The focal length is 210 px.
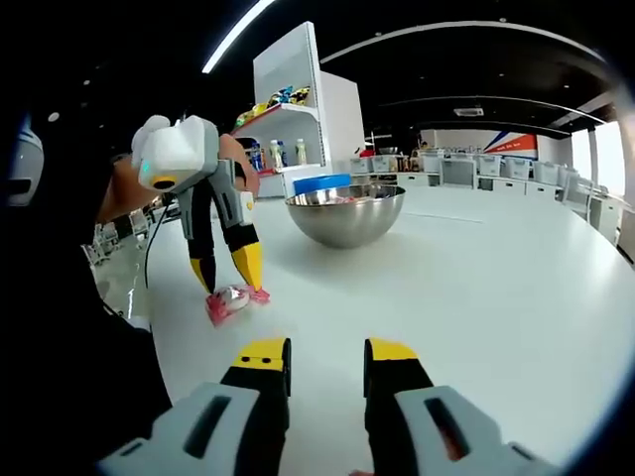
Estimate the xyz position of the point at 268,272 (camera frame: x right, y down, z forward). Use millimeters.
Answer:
(-88, 50, 304)

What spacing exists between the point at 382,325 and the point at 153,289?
0.374 m

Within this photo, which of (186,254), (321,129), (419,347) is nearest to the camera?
(419,347)

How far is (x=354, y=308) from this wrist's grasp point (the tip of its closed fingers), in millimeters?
78

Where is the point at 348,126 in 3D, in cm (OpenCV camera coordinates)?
(36.0, -183.4, 305.4)

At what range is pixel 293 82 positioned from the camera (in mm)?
1172

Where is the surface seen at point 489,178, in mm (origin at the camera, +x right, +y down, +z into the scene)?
(1718, -632, 1647)

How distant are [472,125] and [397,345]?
818.3cm

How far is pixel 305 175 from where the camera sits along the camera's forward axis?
1.157 metres

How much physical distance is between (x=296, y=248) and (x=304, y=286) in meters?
0.139

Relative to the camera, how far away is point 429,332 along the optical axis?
0.496 feet

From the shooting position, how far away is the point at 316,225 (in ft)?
0.953

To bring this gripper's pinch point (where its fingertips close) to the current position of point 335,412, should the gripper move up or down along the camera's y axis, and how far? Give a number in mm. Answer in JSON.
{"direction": "down", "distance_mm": 54}

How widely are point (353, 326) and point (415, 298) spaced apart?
0.074 metres

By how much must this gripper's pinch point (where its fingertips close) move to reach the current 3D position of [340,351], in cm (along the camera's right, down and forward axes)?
(0.0, 3.5, 2.3)

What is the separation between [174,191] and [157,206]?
7130 millimetres

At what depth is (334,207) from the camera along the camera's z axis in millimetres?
262

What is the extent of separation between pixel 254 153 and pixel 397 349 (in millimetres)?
1384

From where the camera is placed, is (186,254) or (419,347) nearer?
(419,347)

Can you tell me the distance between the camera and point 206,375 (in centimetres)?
12.6

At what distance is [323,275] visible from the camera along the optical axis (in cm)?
27.6

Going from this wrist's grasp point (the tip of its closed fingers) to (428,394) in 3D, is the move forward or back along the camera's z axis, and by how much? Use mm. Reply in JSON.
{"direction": "back", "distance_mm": 76}

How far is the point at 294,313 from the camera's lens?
0.206 metres

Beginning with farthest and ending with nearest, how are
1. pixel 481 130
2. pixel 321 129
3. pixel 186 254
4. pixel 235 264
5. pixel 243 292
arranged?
pixel 481 130 → pixel 321 129 → pixel 186 254 → pixel 243 292 → pixel 235 264

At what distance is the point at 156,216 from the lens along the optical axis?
4574mm

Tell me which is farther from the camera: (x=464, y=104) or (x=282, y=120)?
(x=464, y=104)

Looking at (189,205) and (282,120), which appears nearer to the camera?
(189,205)
